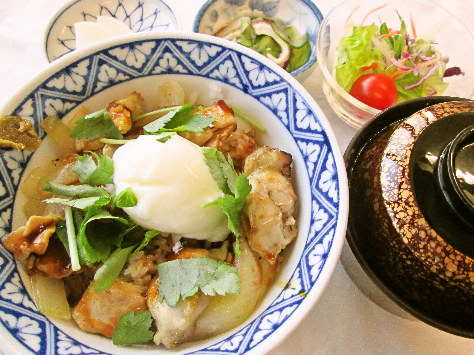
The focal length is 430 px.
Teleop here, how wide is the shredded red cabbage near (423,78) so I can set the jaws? about 0.1 in
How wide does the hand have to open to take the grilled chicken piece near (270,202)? about 0.9 in
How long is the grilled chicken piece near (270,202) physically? about 2.0 in
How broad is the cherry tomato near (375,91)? about 1.1 in
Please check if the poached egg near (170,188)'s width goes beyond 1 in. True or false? true
